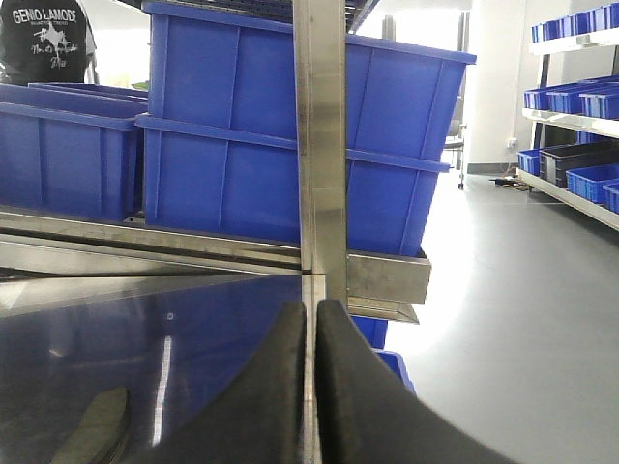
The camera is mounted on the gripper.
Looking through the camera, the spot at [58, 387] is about 17 in away.
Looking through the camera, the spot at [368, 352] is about 4 in away.
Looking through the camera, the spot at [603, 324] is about 90 in away.
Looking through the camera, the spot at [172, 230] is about 29 in away.
